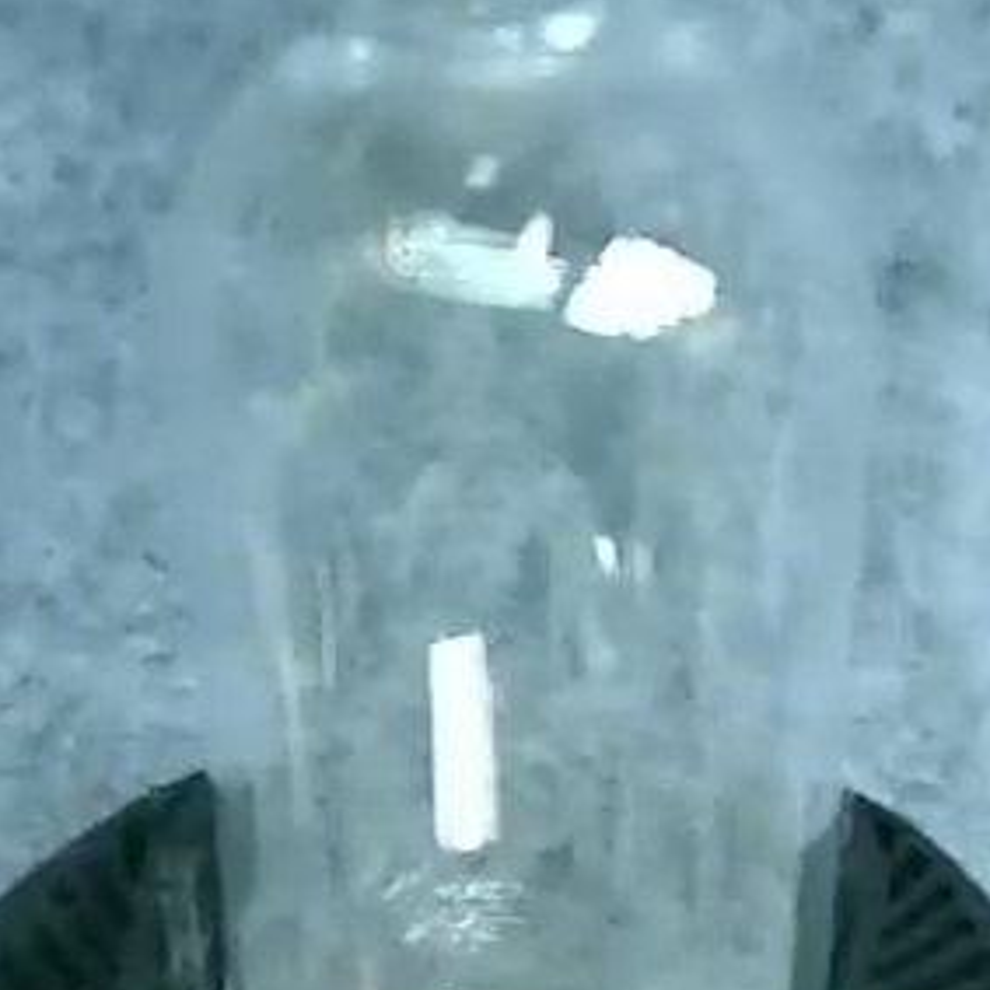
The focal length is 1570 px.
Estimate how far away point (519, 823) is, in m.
0.12
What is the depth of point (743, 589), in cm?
11.9
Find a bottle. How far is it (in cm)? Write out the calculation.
Pixel: (512, 278)
Opposite edges: (187, 531), (858, 531)
Apparent size = 858 - 187 = 671 px
True size ≈ 5.0 cm
Depth = focal length × true size / apparent size = 1570 × 5.0 / 671 = 11.7 cm
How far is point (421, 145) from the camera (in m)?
0.11
